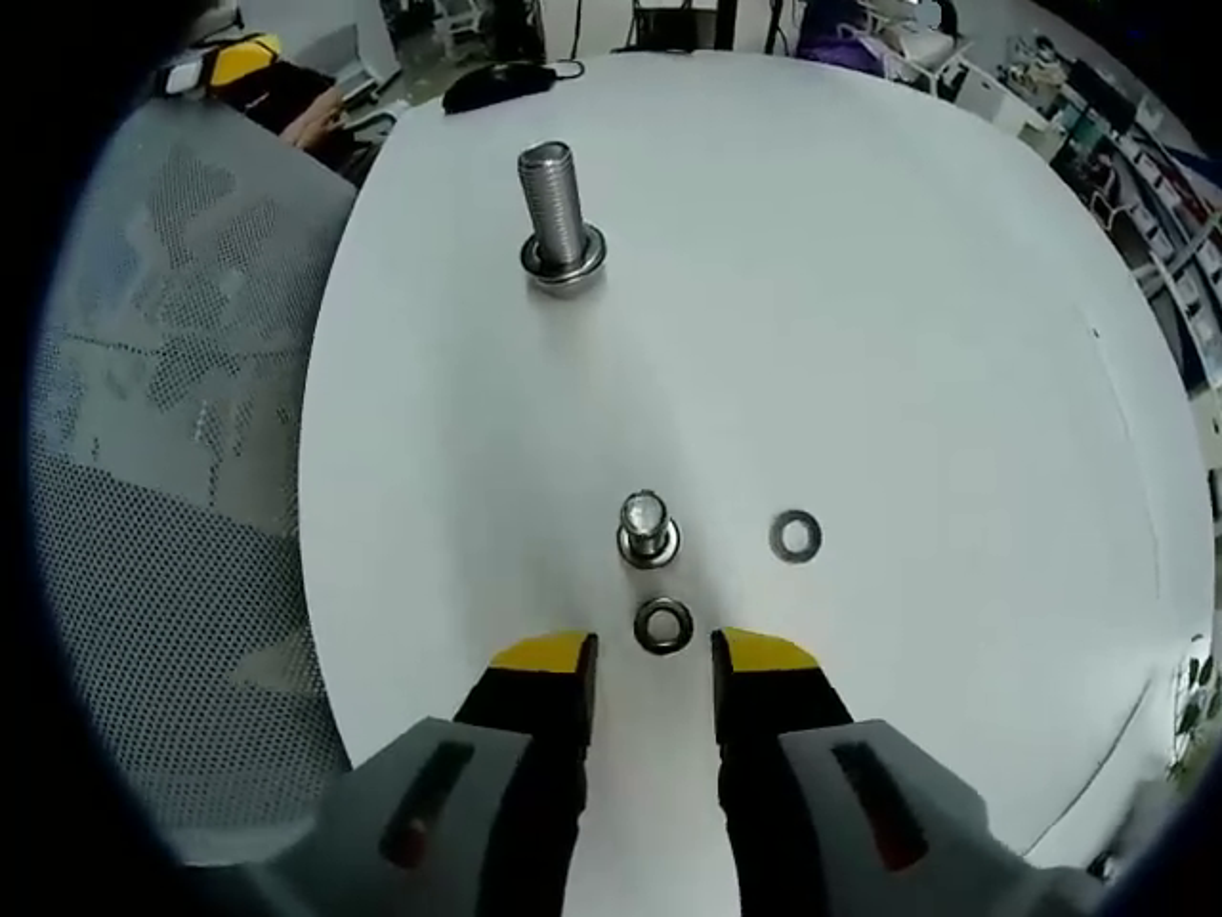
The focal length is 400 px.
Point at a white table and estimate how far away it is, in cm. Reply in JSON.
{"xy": [917, 287], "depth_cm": 17.0}
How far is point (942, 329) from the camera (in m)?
0.161
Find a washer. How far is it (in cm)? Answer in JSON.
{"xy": [661, 625], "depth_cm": 12.5}
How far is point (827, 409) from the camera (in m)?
0.148
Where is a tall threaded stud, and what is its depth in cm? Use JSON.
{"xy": [552, 214], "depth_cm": 12.7}
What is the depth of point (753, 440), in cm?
14.4
